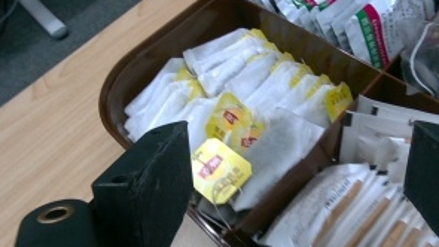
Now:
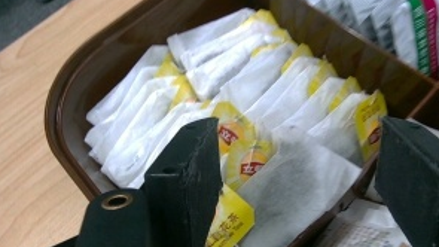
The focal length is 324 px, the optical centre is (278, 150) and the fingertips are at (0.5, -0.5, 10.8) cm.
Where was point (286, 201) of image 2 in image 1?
[273, 155]
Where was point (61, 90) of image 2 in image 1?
[108, 90]
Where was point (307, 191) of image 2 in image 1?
[287, 146]
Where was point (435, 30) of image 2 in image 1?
[381, 35]
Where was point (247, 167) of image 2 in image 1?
[246, 141]
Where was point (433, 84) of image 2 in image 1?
[380, 72]
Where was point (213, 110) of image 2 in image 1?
[219, 99]
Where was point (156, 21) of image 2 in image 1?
[174, 40]
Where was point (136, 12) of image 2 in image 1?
[158, 35]
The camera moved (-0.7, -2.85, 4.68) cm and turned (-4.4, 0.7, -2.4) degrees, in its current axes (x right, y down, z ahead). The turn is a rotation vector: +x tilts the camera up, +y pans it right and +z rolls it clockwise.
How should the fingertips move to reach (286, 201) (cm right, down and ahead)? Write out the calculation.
Same point in image 1: (273, 155)
Lens distortion: small
Corrected for the turn = (273, 155) rotated by (4.4, -0.7, 2.4) degrees = (269, 130)
Disparity in y = 130 - 201 = -71 px
Pixels from centre = 130 - 150 = -20 px
Depth = (focal length * move down - pixels from centre * move ahead) / disparity = (324 * (-2.85) - (-20) * 4.68) / (-71) = (-923.4 - (-93.6)) / (-71) = -829.8 / (-71) = 11.7 cm
Right of the camera = (x - centre x) * depth / focal length = (286 - 278) * 11.7 / 324 = 0.3 cm
Down from the camera = (y - centre y) * depth / focal length = (201 - 150) * 11.7 / 324 = 1.8 cm
From the fingertips = (right, down, depth) - fingertips = (0.3, 1.8, 11.7) - (0.5, -0.5, 10.8) = (-0.2, 2.3, 0.9) cm
Between the fingers? no
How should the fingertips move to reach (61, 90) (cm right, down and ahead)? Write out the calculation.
Same point in image 1: (108, 90)
Lens distortion: small
Corrected for the turn = (108, 90) rotated by (4.4, -0.7, 2.4) degrees = (103, 56)
Disparity in x = 103 - 61 = 42 px
Pixels from centre = 103 - 278 = -175 px
Depth = (focal length * move right - pixels from centre * move ahead) / disparity = (324 * (-0.7) - (-175) * 4.68) / 42 = (-226.8 - (-819)) / 42 = 592.2 / 42 = 14.1 cm
Right of the camera = (x - centre x) * depth / focal length = (61 - 278) * 14.1 / 324 = -9.4 cm
Down from the camera = (y - centre y) * depth / focal length = (90 - 150) * 14.1 / 324 = -2.6 cm
From the fingertips = (right, down, depth) - fingertips = (-9.4, -2.6, 14.1) - (0.5, -0.5, 10.8) = (-9.9, -2.1, 3.3) cm
Between the fingers? no
